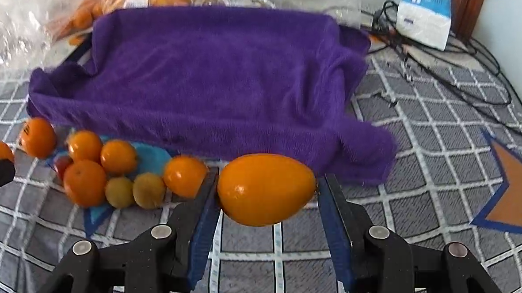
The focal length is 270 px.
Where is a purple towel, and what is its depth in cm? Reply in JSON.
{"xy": [215, 84], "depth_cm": 28.1}
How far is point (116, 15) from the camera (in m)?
0.351
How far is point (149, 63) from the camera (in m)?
0.307
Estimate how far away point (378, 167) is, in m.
0.203
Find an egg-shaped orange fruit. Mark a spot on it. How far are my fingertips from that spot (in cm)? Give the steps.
Where the fingertips would meet: at (272, 185), depth ≈ 12.9 cm
Egg-shaped orange fruit: at (267, 189), depth ≈ 9.9 cm
Ahead = object depth - fingertip depth = 9.9 - 12.9 = -3.0 cm
Right of the fingertips ≈ -0.2 cm
Down from the fingertips ≈ -0.7 cm
Total distance = √(ahead² + right² + down²) = √((-3.0)² + (-0.2)² + (-0.7)²) = 3.1 cm
